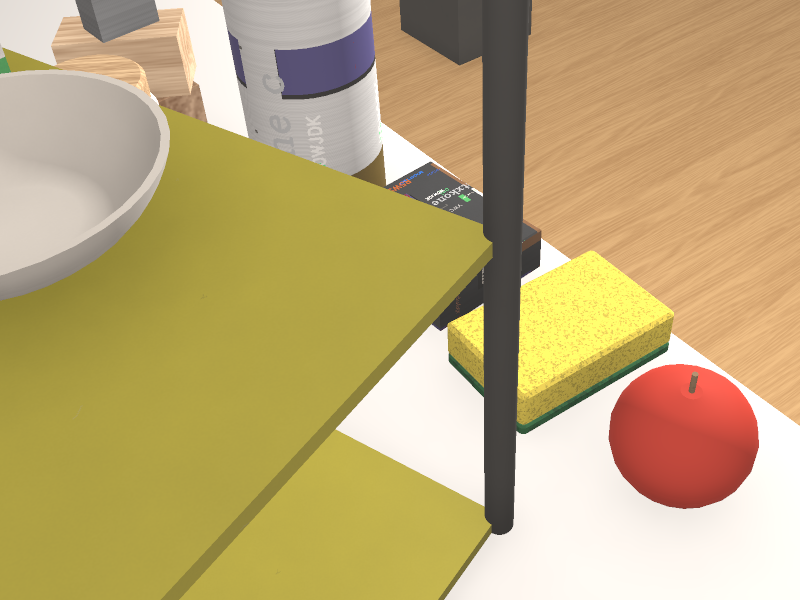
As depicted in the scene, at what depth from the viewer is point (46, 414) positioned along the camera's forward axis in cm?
26.7

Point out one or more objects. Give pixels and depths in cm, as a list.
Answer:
- sponge (569, 337): 46.2 cm

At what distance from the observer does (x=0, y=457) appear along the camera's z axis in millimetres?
257

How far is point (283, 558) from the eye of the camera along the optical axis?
1.339 ft

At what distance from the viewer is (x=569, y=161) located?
2.128 m

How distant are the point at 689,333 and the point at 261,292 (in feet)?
5.038

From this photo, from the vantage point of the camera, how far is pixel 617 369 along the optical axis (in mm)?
469

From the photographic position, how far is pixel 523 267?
52.9 centimetres

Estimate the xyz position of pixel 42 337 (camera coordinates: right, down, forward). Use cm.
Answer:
(-10.5, 1.1, 29.0)

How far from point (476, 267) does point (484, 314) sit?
34 mm

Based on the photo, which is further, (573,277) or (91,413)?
(573,277)

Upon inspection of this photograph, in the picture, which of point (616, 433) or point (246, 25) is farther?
point (246, 25)

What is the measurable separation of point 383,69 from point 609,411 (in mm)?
2102

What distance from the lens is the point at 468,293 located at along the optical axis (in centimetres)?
50.7

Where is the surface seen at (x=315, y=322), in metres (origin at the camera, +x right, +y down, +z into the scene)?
(-0.025, 0.007, 0.287)

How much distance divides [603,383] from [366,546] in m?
0.141

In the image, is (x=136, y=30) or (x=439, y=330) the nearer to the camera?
(x=439, y=330)

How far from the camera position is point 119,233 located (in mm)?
290
